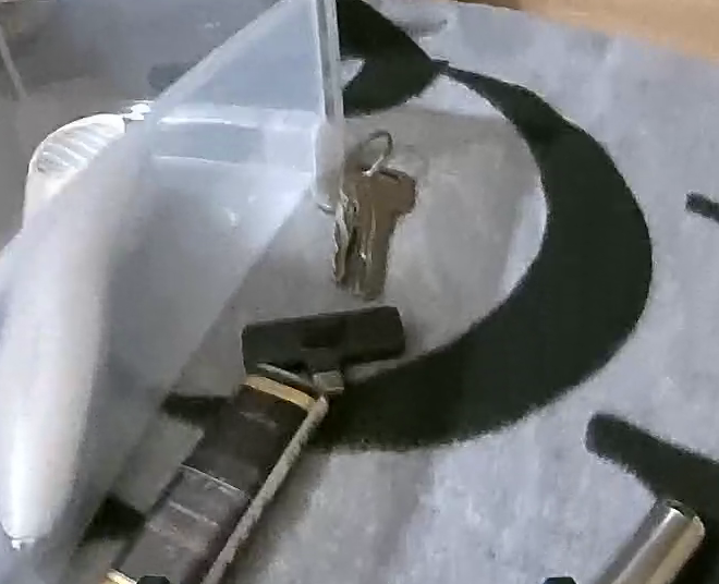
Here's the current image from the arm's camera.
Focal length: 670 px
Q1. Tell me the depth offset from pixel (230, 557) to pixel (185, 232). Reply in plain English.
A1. 32 mm behind.

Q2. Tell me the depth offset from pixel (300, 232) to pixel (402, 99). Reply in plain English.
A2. 57 mm behind.

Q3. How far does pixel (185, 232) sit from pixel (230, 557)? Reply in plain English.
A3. Somewhere around 81 mm.

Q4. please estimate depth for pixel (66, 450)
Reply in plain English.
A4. Its depth is about 138 mm.

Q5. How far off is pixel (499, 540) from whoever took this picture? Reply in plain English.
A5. Looks like 139 mm.

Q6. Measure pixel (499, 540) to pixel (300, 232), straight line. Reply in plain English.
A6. Roughly 121 mm in a straight line.

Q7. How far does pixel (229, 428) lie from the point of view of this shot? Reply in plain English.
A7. That's 156 mm.

